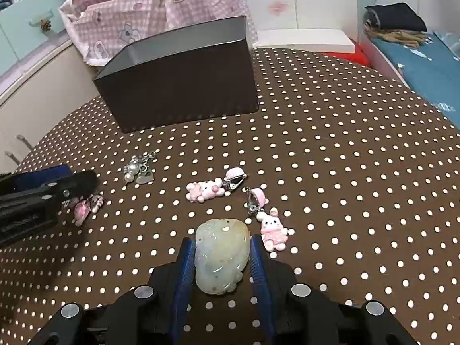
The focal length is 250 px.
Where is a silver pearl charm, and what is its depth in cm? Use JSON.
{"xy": [140, 171], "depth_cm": 19.3}
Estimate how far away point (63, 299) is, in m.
0.14
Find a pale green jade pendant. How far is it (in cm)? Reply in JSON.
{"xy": [221, 255], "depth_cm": 12.0}
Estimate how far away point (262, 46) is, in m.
1.07
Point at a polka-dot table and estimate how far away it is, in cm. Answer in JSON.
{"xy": [363, 201], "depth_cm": 13.3}
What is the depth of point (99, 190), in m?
0.19
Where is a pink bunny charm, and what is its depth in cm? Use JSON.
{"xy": [274, 231], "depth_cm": 13.1}
